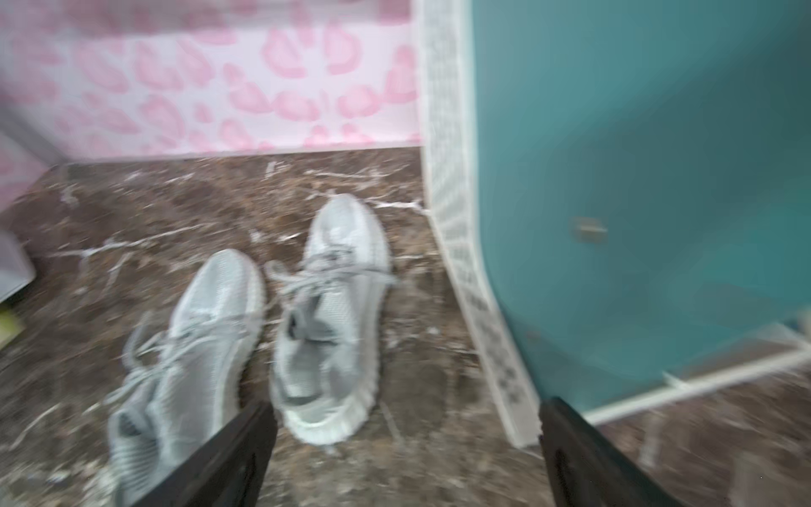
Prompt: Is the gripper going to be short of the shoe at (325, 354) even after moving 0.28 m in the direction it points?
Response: No

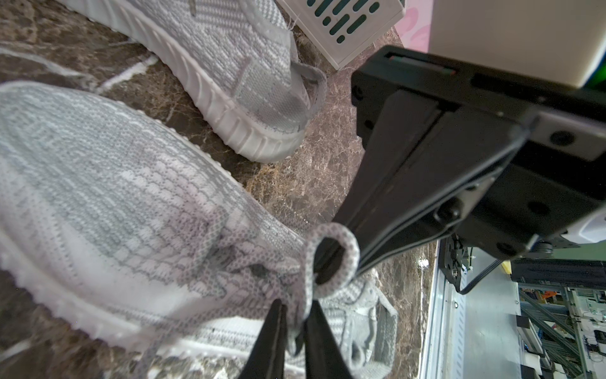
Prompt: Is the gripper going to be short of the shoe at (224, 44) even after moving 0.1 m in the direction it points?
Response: No

